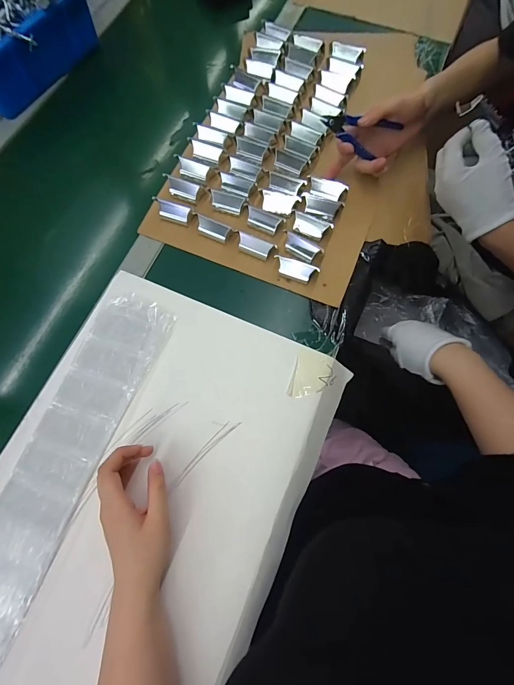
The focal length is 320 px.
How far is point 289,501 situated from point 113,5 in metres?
1.040

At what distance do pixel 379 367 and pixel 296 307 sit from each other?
21.6cm

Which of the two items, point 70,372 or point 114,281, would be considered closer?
point 70,372

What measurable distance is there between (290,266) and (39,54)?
58.3 centimetres

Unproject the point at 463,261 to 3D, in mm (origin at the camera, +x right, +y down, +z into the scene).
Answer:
(399, -157, 614)

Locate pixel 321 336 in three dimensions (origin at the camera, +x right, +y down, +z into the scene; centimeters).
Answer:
(9.0, -0.8, 44.5)

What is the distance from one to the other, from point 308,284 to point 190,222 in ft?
0.673

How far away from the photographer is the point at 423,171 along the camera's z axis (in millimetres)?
542

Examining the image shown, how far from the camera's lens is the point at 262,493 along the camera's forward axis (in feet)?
1.282

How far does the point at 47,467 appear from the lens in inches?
14.62

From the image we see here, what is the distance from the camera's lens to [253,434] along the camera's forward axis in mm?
407

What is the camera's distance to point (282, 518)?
1.275 ft

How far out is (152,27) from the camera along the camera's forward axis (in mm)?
827

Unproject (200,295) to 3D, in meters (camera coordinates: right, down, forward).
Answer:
(-0.082, -0.068, 0.461)

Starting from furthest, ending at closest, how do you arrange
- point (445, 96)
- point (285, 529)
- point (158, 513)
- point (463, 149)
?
point (445, 96) > point (463, 149) > point (285, 529) > point (158, 513)

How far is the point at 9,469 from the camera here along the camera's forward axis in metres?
0.373

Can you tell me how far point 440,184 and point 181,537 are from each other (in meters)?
0.572

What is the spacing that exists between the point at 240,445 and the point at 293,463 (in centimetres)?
7.0

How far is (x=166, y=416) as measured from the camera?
40.2 centimetres

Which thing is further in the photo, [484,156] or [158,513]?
[484,156]

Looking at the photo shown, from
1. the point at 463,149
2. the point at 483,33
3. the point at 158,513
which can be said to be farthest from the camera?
the point at 483,33

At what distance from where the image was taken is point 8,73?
1.740 ft
